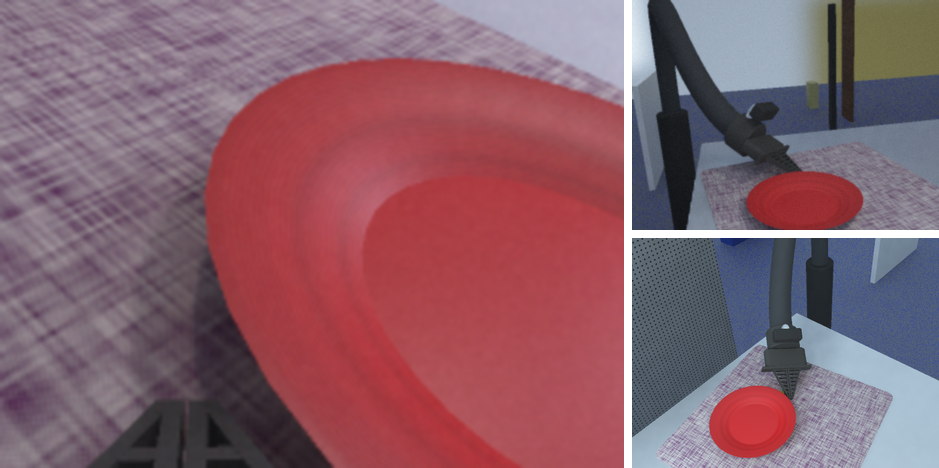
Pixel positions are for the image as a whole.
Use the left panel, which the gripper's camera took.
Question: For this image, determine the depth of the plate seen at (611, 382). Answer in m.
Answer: 0.155 m.

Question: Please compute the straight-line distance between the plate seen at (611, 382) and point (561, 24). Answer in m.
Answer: 0.234 m.

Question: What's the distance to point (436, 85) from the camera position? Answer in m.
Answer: 0.212 m.

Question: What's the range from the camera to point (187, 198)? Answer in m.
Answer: 0.167 m.

